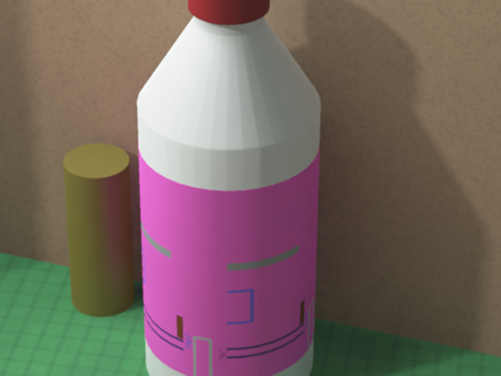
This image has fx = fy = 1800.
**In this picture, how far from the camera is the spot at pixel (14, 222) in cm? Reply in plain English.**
About 79.7 cm.

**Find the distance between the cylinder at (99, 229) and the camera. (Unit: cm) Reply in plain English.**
About 74.5 cm from the camera.

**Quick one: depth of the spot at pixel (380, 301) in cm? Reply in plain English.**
Roughly 75.4 cm from the viewpoint.

